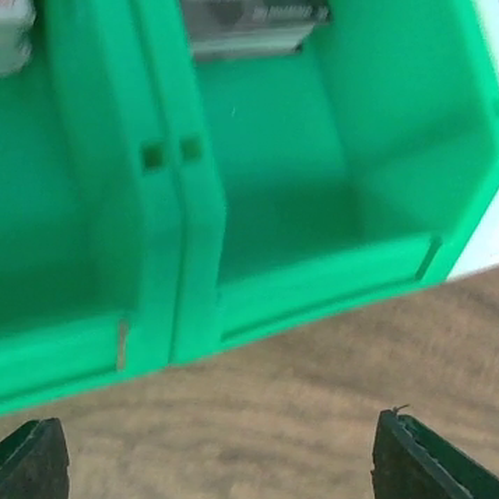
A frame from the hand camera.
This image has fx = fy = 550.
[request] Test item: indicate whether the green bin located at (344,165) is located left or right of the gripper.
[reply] right
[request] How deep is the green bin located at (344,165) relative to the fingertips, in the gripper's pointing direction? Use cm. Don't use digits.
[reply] seventeen centimetres
